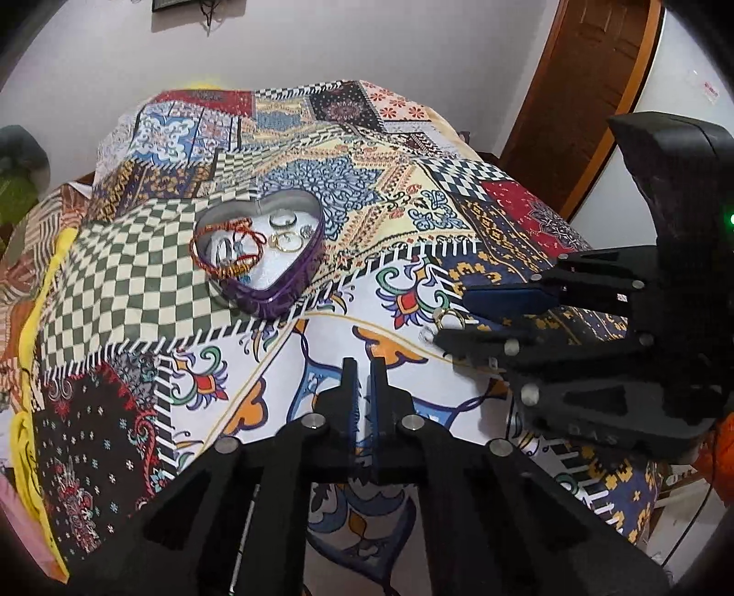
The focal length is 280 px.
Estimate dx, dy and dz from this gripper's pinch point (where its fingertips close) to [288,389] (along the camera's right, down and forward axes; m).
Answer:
(-0.045, 0.019, 0.020)

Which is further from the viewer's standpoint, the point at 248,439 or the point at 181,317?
the point at 181,317

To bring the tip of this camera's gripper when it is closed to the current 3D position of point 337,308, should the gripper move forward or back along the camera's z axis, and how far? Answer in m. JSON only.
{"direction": "forward", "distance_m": 0.038}

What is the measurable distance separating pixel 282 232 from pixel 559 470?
230 millimetres

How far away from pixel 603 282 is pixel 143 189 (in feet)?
1.584

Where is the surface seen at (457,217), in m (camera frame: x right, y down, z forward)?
(0.077, -0.067, 0.229)

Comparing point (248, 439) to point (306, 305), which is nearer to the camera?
point (248, 439)

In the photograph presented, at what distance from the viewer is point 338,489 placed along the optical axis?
97mm

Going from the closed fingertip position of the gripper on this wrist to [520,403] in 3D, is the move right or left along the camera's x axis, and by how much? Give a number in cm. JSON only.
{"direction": "right", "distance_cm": 5.9}

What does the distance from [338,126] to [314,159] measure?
143 mm

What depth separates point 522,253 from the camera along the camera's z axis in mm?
235

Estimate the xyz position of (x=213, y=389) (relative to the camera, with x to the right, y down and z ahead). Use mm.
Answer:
(-93, 57, 145)

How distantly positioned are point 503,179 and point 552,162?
5.390 ft

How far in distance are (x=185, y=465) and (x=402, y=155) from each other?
33.0cm

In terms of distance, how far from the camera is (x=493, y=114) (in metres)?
1.621

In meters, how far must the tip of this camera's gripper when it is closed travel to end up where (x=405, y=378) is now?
0.020

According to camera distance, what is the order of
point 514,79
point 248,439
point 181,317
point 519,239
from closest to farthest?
point 248,439 → point 181,317 → point 519,239 → point 514,79

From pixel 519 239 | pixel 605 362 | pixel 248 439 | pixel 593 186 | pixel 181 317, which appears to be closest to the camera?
pixel 605 362

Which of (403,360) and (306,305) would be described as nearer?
(403,360)

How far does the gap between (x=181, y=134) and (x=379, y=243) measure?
42.6 centimetres

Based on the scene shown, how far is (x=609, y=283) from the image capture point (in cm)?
10.5

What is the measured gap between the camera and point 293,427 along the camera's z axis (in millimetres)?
76

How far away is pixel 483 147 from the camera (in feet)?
6.168

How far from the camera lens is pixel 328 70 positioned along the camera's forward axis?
40.94 inches

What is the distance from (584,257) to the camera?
5.28 inches

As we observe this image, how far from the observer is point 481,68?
1.248m

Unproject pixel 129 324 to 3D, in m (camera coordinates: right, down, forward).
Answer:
(-0.176, 0.022, 0.151)
